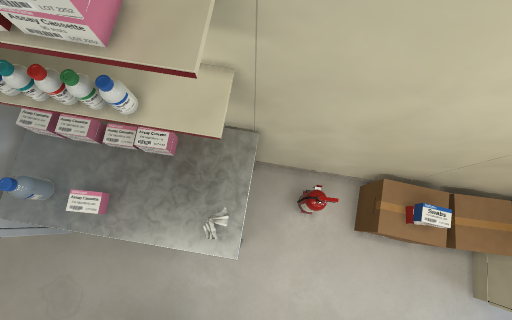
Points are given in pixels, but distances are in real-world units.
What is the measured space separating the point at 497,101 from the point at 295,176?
4.975 ft

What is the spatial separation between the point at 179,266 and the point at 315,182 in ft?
4.11

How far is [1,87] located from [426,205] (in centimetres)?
199.7

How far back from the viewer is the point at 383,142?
1.33 meters

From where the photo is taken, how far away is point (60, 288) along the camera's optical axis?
6.732 feet

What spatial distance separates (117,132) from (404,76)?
1.25 meters

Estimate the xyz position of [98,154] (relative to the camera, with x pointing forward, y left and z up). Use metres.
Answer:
(1.400, 0.803, 0.028)

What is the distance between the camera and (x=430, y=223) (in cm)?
160.0

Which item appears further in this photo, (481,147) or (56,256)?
(56,256)

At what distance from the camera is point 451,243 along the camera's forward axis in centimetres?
180.8

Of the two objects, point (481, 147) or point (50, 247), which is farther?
point (50, 247)

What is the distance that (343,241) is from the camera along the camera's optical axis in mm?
2150

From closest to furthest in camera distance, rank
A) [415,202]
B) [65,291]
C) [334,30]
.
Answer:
1. [334,30]
2. [415,202]
3. [65,291]

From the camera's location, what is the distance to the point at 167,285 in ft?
6.78

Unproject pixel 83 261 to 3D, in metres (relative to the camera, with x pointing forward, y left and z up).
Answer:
(2.095, 1.317, -0.775)

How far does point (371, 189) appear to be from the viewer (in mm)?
2002

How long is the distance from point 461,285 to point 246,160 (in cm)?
199.5

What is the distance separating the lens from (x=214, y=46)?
79.8 centimetres

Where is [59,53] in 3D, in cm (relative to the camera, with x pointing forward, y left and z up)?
(48.5, 34.7, 18.8)

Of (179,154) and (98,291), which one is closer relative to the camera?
(179,154)

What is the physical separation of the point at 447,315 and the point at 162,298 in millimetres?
2125

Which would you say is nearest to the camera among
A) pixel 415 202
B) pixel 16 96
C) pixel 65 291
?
pixel 16 96

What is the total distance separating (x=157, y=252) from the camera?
211.6cm
